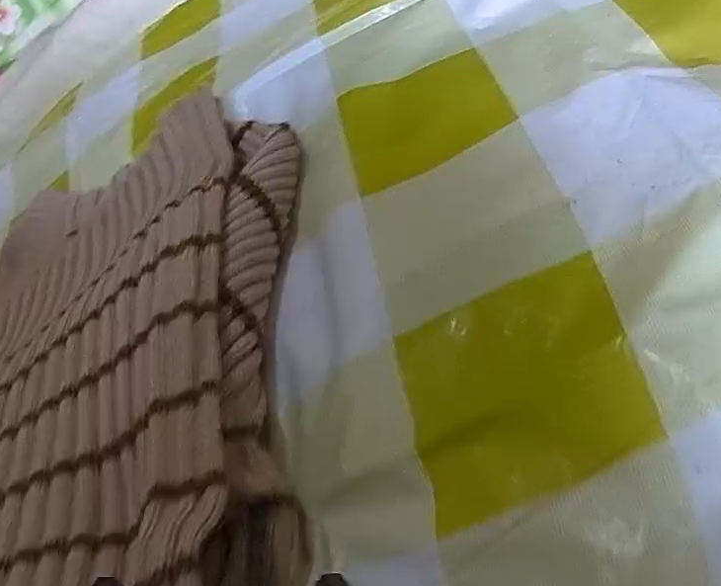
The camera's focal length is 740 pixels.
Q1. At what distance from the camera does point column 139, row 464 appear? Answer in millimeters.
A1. 171 millimeters

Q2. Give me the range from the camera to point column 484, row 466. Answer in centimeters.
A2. 15.3 centimeters

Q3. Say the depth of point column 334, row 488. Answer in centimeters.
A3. 17.0 centimeters

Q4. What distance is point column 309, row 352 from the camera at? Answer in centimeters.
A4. 20.1 centimeters

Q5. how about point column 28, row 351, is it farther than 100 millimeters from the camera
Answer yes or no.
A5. yes

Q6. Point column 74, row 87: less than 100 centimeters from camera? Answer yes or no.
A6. yes

